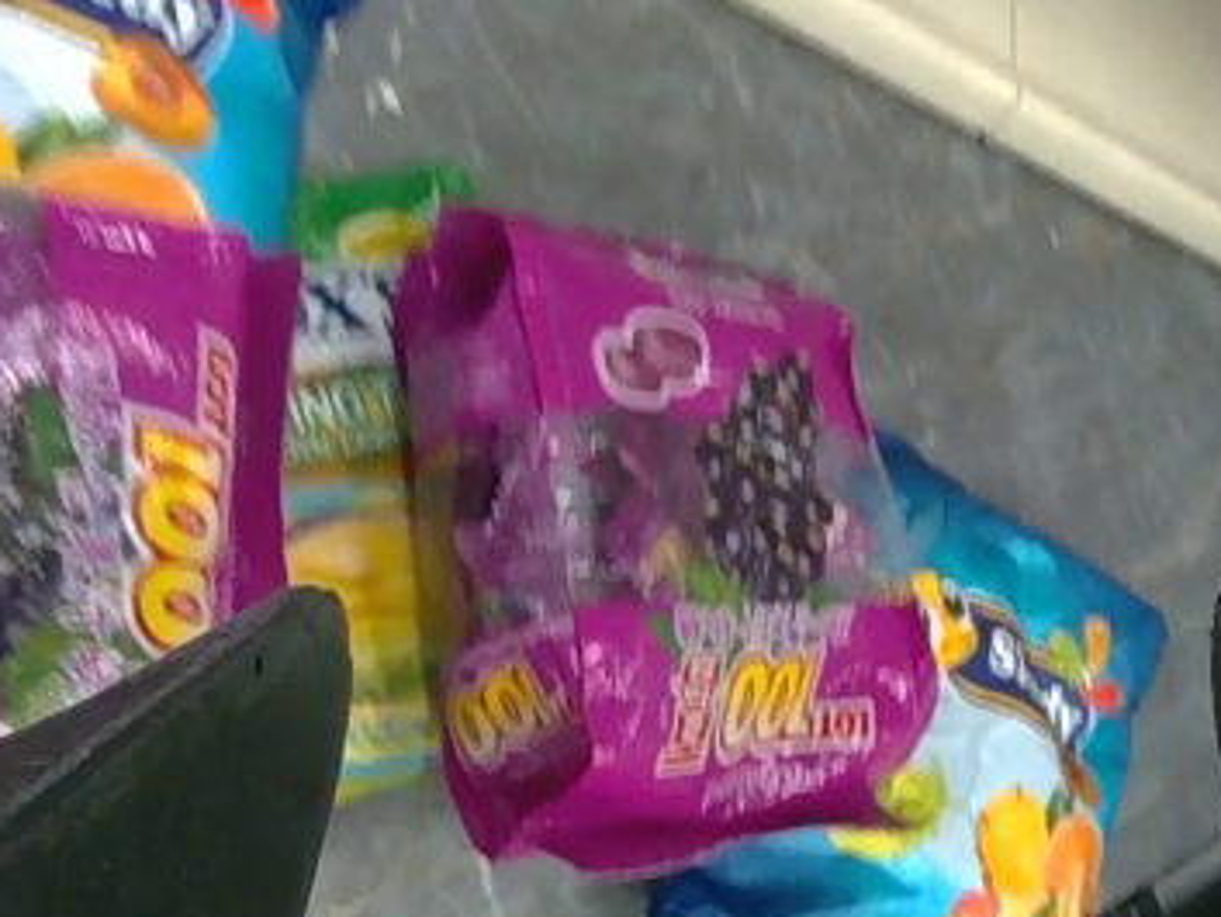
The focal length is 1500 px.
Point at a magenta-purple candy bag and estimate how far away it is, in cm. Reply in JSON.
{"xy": [690, 683], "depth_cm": 35.9}
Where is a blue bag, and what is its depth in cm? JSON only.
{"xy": [925, 915], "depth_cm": 45.0}
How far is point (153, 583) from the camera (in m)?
0.267
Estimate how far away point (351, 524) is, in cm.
37.7
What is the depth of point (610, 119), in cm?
50.1
